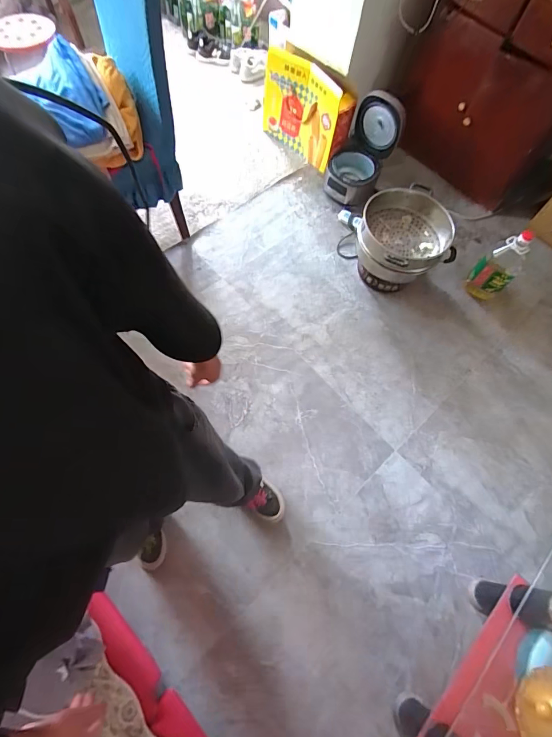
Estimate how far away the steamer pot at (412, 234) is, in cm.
154.8
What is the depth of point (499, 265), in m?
1.551
